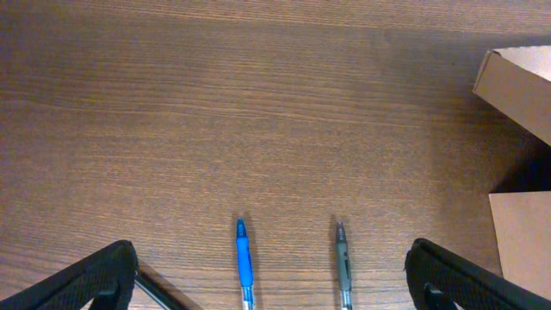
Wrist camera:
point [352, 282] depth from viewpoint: 25cm
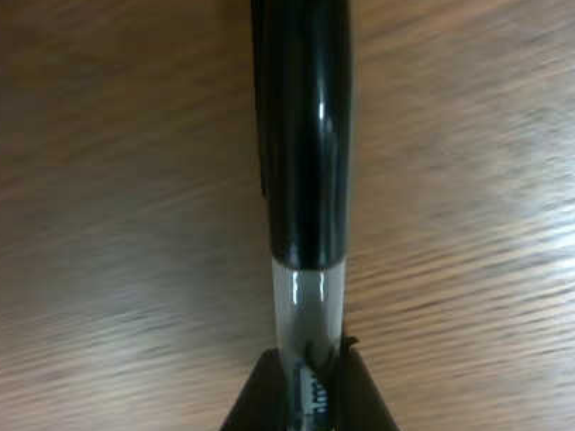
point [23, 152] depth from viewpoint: 9cm
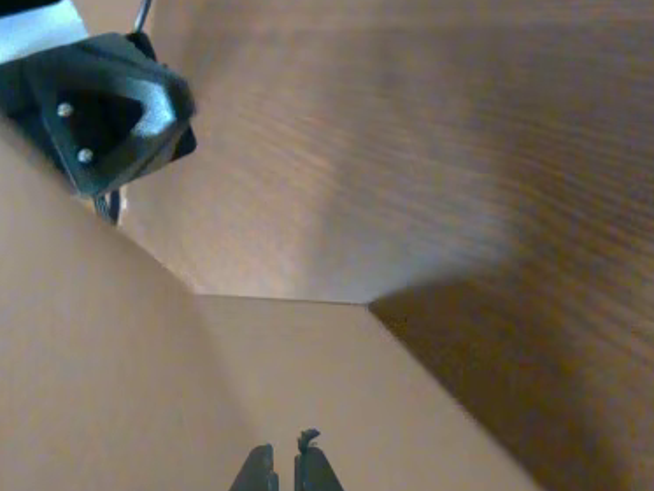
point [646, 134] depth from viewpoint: 19cm
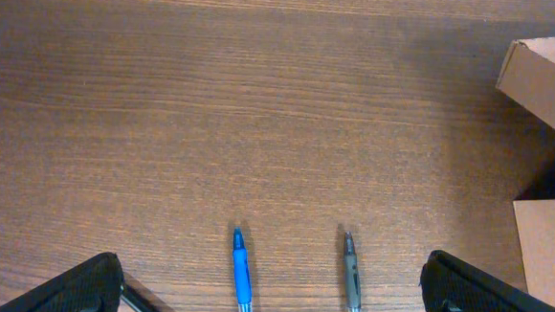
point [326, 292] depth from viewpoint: 25cm
